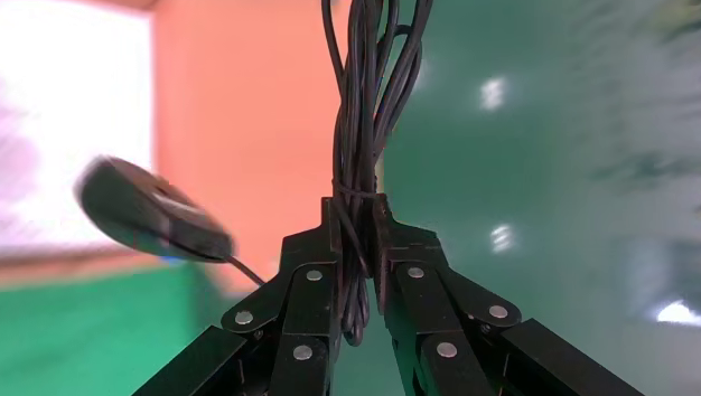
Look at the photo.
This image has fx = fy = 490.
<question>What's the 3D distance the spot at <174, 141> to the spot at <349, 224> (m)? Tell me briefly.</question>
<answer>The straight-line distance between the spot at <174, 141> and the spot at <349, 224> is 0.320 meters.</answer>
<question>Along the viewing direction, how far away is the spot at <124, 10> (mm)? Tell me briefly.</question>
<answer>The spot at <124, 10> appears at a camera distance of 432 millimeters.</answer>
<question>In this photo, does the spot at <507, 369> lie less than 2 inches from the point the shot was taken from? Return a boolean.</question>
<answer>False</answer>
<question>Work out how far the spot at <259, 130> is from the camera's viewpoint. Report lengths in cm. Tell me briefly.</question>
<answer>In this image, the depth of the spot at <259, 130> is roughly 44.8 centimeters.</answer>
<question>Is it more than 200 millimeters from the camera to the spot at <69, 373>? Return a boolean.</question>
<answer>True</answer>
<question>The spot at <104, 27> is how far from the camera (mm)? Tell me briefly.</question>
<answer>Seen from the camera, the spot at <104, 27> lies at a depth of 418 millimeters.</answer>
